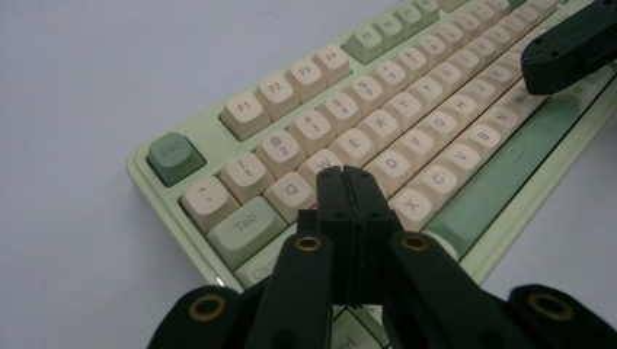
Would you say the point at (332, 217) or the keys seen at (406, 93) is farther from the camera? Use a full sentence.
Of the point at (332, 217) and the keys seen at (406, 93), the one with the larger depth is the keys seen at (406, 93).

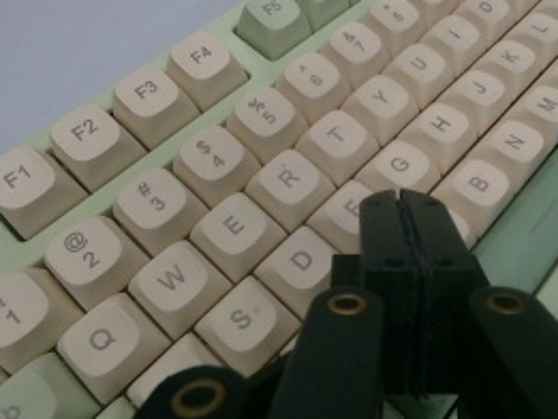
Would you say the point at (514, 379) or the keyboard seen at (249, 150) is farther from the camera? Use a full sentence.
Of the point at (514, 379) and the keyboard seen at (249, 150), the one with the larger depth is the keyboard seen at (249, 150).

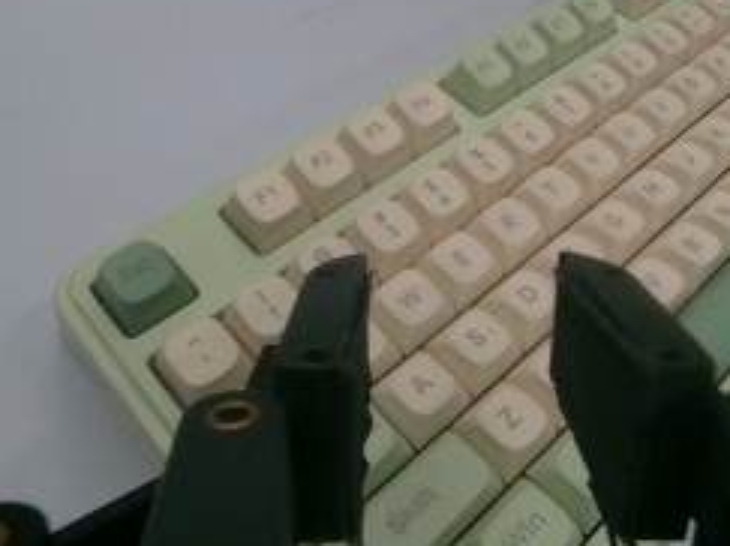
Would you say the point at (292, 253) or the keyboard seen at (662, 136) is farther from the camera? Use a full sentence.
Of the point at (292, 253) and the keyboard seen at (662, 136), the one with the larger depth is the keyboard seen at (662, 136).

